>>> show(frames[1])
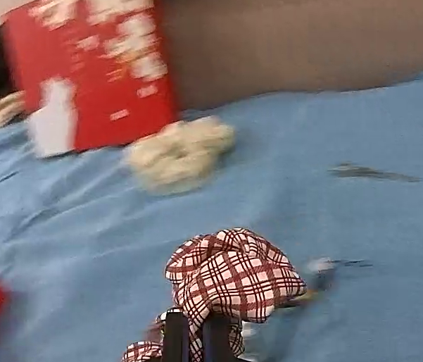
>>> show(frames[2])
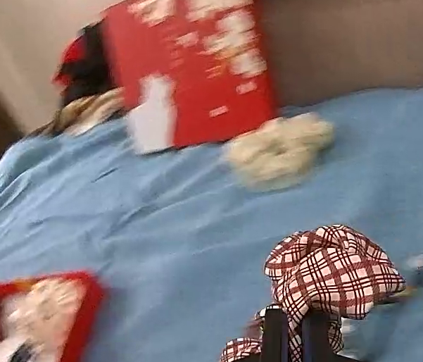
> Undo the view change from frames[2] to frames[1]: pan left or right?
left
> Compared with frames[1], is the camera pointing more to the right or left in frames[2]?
left
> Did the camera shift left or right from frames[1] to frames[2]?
left
